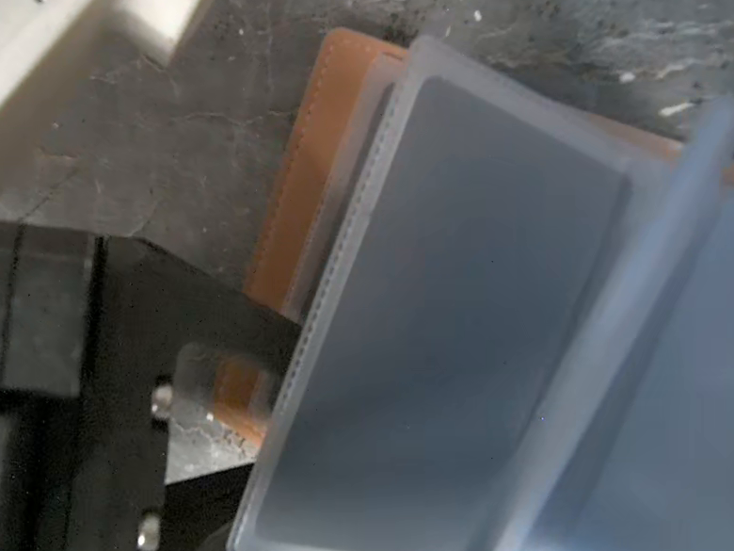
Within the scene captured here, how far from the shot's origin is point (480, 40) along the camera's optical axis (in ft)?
0.502

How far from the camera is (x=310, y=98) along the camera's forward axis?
16.0 cm

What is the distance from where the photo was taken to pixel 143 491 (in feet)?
0.349

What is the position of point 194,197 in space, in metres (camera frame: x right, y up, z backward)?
(-0.052, 0.022, -0.184)

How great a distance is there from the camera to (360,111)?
0.154 m

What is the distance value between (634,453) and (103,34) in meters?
0.131

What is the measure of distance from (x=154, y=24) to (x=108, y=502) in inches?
3.13

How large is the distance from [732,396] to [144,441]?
0.367 ft

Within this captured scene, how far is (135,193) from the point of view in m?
0.192

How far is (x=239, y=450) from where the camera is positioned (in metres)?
0.179

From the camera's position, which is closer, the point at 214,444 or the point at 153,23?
the point at 153,23

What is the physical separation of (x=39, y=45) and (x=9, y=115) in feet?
0.038

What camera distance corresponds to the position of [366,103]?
154 millimetres

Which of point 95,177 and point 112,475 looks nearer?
point 112,475

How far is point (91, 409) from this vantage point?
0.328ft

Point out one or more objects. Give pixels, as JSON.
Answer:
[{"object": "upright sleeve", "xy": [555, 440]}]

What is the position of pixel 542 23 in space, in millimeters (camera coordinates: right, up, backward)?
(40, 55, -148)

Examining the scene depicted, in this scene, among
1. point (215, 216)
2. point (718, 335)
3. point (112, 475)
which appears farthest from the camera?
point (215, 216)
